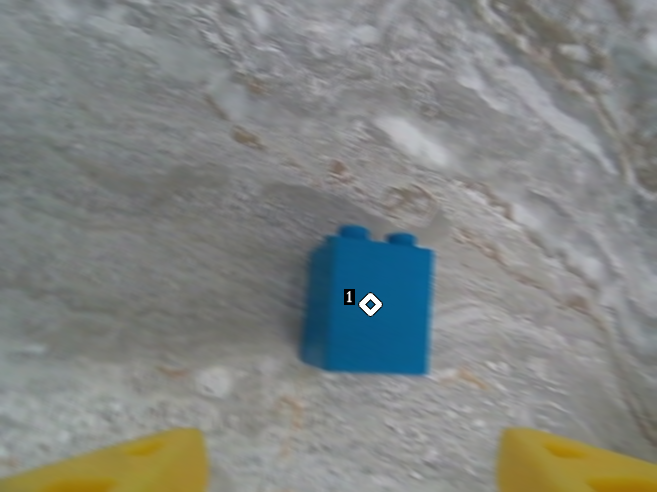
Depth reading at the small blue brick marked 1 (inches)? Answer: 5.2 inches
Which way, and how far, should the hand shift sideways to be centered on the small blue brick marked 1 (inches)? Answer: 0.2 inches right
